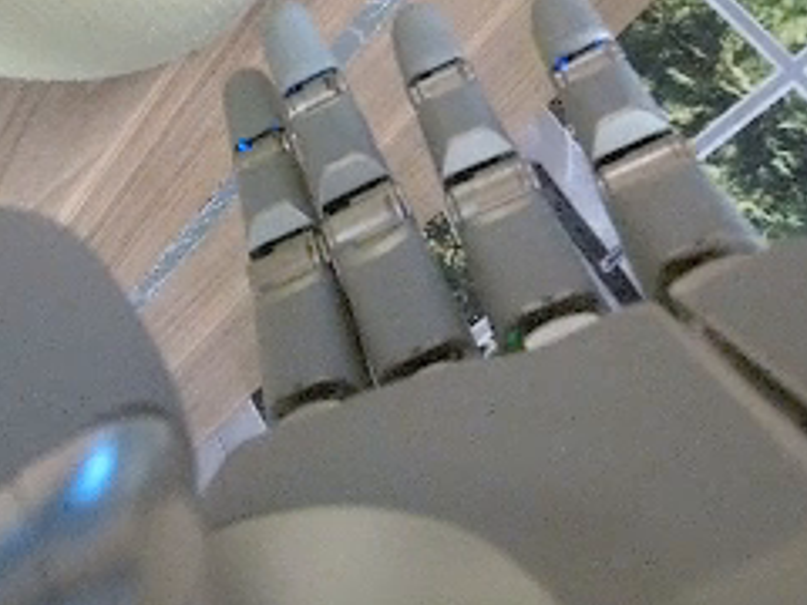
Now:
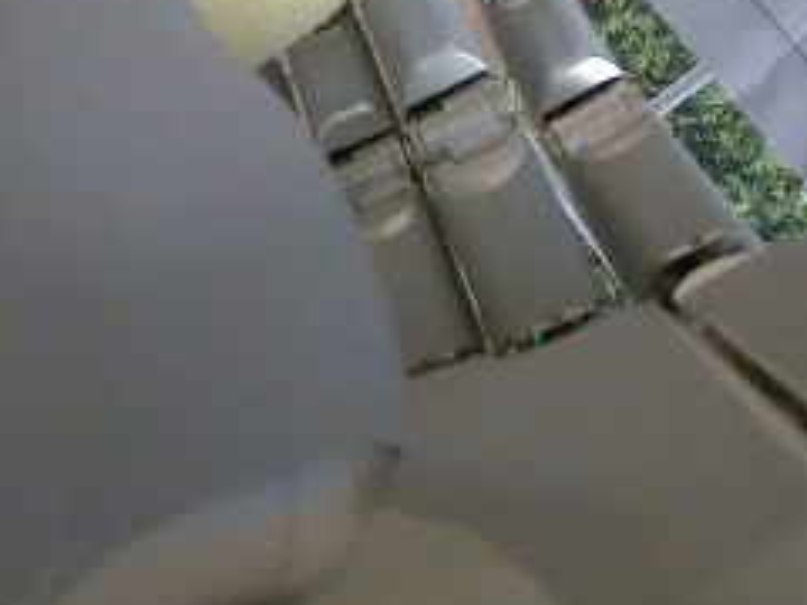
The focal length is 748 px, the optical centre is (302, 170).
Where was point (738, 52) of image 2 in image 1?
out of view
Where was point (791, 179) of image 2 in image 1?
out of view
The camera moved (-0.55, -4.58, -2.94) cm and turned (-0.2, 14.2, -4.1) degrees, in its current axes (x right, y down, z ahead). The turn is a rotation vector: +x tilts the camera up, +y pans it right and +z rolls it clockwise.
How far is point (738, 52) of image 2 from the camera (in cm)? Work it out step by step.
Same point in image 1: out of view, so can't triangulate
Depth by eye ≈ 48.2 cm
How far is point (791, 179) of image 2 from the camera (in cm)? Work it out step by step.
Same point in image 1: out of view, so can't triangulate
Depth by eye ≈ 46.3 cm
